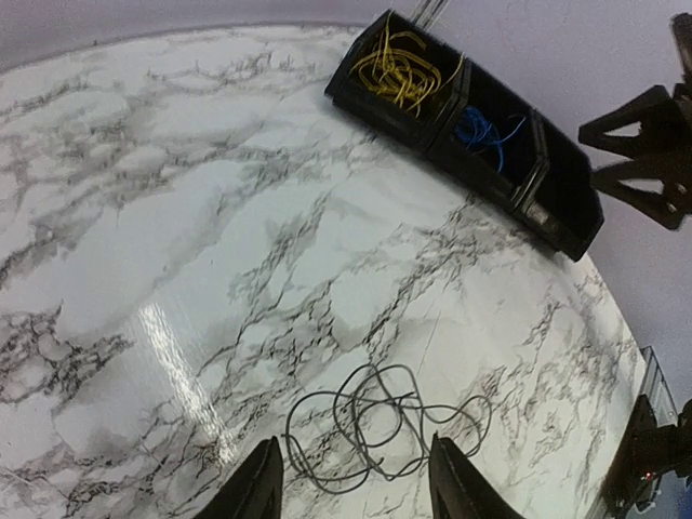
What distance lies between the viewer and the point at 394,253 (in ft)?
1.031

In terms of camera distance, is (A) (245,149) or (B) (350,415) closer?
(B) (350,415)

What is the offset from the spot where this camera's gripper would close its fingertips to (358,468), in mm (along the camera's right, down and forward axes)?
(3, 83, 129)

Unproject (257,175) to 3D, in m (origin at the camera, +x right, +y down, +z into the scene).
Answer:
(-0.079, -0.076, 0.291)

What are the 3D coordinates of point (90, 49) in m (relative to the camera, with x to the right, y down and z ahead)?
(-0.281, -0.233, 0.272)

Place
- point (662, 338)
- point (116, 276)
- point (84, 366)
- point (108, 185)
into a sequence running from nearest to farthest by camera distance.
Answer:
point (84, 366)
point (116, 276)
point (108, 185)
point (662, 338)

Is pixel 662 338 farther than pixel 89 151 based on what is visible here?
Yes

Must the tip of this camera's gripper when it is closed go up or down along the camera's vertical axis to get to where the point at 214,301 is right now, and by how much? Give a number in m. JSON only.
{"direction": "up", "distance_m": 0.030}

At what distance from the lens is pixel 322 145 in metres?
0.337

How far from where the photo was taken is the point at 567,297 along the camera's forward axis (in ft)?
1.328

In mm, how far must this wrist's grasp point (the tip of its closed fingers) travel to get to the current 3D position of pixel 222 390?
145

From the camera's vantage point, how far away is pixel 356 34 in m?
0.475

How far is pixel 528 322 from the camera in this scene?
352 mm

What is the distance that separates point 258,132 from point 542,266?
1.158ft

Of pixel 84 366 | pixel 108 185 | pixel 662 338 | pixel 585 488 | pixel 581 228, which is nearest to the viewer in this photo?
pixel 84 366

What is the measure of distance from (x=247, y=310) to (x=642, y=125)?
1.056 ft

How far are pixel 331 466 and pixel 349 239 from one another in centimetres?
17.6

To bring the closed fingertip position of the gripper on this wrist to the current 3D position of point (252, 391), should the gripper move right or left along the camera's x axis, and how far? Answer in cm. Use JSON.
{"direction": "left", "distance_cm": 6.5}

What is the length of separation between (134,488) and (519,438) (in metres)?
0.308

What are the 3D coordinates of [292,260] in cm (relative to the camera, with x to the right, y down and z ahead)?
(-4.5, -0.5, 27.1)

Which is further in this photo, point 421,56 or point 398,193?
point 421,56

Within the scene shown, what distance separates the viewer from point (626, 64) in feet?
1.208

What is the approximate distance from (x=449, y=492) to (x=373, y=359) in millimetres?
193

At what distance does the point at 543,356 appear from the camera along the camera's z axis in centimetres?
34.2

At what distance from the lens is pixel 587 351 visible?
382mm

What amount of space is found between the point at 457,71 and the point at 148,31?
1.210 feet

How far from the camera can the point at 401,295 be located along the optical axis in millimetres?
298
